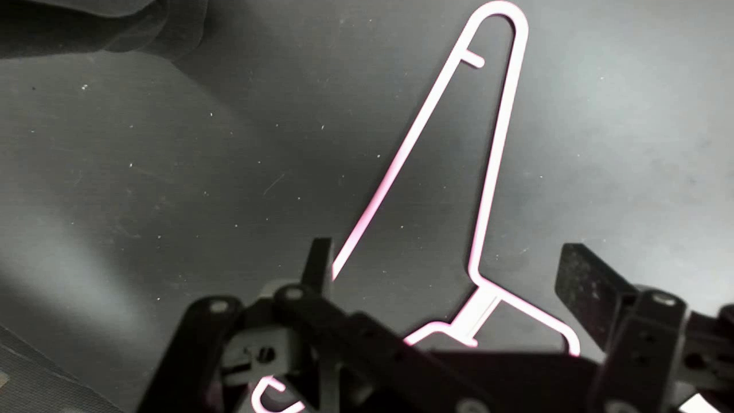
Along the viewing direction, how far away is point column 285, row 165?
a) 322 millimeters
b) 56 millimeters
c) 100 millimeters
d) 180 millimeters
a
Find the distance between point column 645, row 396 and the camera.
a) 135 millimeters
b) 39 millimeters
c) 21 millimeters
d) 73 millimeters
d
Checking: how far is point column 89, row 189 from my camera right now?
a) 1614 millimeters
b) 589 millimeters
c) 356 millimeters
d) 975 millimeters
c
Find the depth of point column 324, row 241.
a) 35 millimeters
b) 148 millimeters
c) 306 millimeters
d) 72 millimeters
b
If I'm looking through this camera, how far away is point column 392, row 288?
a) 193 millimeters
b) 339 millimeters
b
